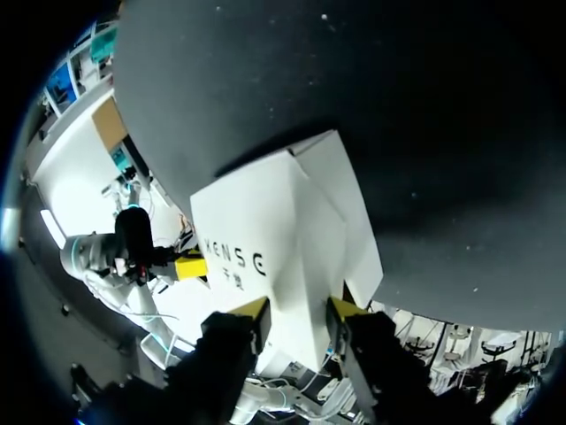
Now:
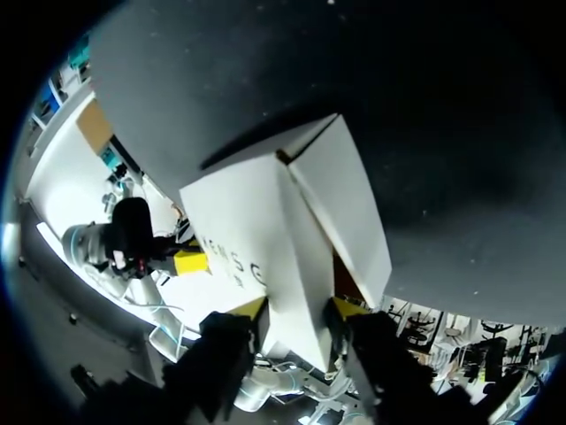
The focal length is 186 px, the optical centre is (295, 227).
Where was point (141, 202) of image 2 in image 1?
moved
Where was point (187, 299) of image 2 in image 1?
[182, 308]
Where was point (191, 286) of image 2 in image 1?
[186, 296]
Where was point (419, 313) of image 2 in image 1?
[418, 339]
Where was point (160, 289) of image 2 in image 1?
[156, 299]
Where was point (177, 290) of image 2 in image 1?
[172, 301]
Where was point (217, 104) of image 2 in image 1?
[233, 115]
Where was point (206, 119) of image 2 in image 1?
[221, 129]
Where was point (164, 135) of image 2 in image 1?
[179, 141]
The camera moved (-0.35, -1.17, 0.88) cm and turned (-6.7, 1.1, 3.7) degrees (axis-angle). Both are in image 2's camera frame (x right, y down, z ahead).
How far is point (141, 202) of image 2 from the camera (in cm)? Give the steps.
In image 1: it moved, so can't triangulate
Depth ≈ 20.1 cm
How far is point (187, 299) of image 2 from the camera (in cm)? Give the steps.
In image 1: (182, 308)
Lens distortion: too large to triangulate
Depth ≈ 278.2 cm
